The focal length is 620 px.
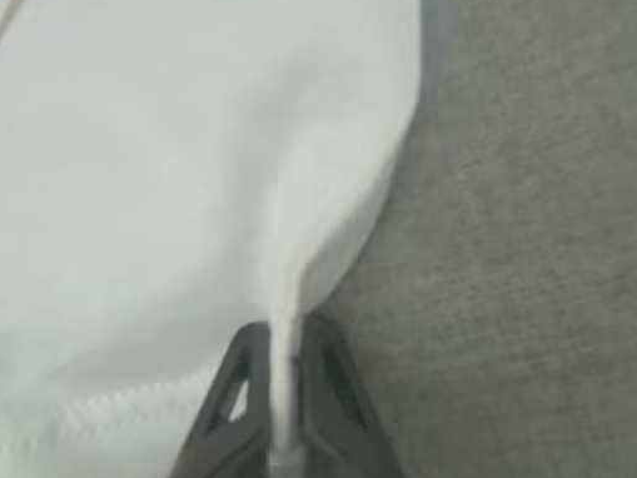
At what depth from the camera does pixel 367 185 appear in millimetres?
85

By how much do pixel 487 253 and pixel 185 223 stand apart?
0.140 feet

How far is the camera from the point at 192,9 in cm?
8.6

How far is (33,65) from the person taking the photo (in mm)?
96

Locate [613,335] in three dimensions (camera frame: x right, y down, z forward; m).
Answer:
(0.038, 0.013, 0.083)

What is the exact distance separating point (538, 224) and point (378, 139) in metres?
0.024

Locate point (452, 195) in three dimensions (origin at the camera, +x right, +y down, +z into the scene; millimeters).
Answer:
(18, -6, 87)

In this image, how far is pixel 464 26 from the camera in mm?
83

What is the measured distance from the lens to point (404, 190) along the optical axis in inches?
3.51

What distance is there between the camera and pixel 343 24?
0.081 metres

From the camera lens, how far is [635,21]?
0.254 feet

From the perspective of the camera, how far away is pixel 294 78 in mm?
83

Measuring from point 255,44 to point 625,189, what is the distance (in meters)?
0.051

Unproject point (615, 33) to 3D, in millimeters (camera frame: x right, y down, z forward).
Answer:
(37, -26, 78)

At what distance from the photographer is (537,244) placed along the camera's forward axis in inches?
3.33

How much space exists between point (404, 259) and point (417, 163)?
0.014 meters

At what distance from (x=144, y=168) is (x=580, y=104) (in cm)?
6.0
